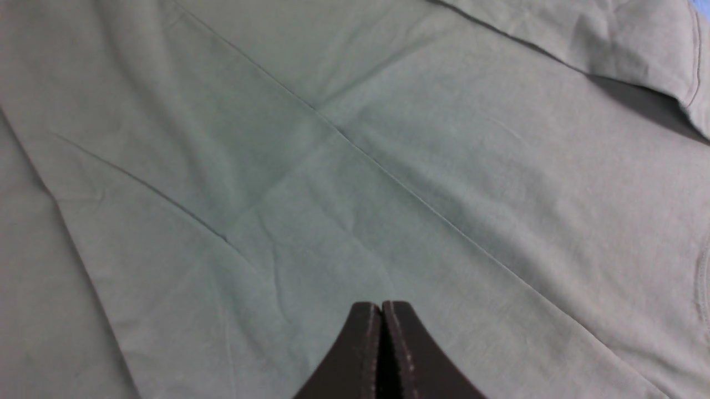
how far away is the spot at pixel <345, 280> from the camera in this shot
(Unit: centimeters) The spot at pixel <345, 280> sits about 29.5 cm away.
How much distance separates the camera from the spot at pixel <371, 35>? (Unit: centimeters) Estimated at 36.5 cm.
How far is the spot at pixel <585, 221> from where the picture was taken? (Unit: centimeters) Looks like 31.5 cm.
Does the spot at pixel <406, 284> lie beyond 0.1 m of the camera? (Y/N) Y
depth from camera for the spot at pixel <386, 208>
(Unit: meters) About 0.314 m from the camera.
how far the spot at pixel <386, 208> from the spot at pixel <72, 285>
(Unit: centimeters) Estimated: 19.0 cm.
